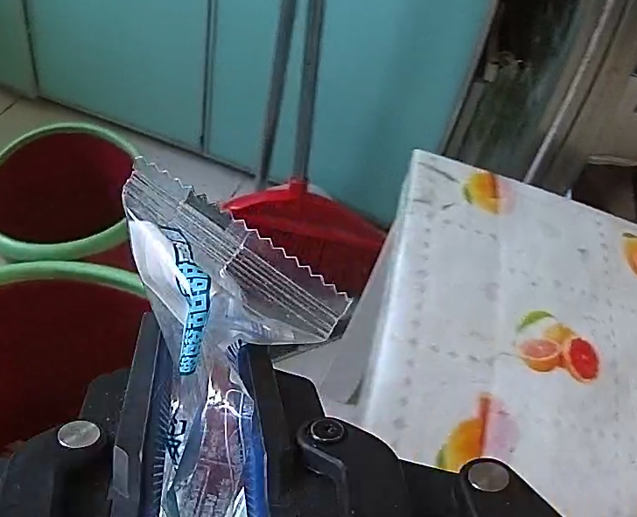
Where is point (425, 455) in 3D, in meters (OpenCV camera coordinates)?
(0.072, 0.125, 0.323)

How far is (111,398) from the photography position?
0.283 ft

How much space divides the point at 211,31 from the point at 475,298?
0.649m

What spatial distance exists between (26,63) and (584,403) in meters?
1.172

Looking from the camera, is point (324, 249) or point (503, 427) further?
point (324, 249)

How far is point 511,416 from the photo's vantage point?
1.147 feet

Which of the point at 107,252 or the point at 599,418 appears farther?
the point at 107,252

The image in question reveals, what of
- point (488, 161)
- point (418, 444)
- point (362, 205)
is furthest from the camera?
point (362, 205)

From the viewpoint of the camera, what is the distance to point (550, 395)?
1.197 feet

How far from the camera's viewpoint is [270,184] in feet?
3.175

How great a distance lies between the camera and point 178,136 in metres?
1.019

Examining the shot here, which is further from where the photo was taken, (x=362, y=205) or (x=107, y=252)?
(x=362, y=205)

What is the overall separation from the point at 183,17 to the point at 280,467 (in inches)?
34.60

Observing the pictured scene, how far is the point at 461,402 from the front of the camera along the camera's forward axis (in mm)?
350

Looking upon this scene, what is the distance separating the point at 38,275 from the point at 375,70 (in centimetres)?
62.3

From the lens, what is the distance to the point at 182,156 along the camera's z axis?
41.38 inches

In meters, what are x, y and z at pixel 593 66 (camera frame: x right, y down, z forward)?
(0.277, -0.170, 0.452)

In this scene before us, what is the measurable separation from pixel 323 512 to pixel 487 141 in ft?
2.762

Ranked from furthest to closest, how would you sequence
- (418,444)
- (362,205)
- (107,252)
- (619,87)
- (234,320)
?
(362,205) → (107,252) → (619,87) → (418,444) → (234,320)

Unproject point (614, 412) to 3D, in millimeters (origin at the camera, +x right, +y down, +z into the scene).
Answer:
(237, 124, 365)

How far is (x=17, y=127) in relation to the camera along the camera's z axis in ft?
3.401

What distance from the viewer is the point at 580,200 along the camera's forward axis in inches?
31.42

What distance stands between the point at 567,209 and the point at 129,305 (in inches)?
16.15
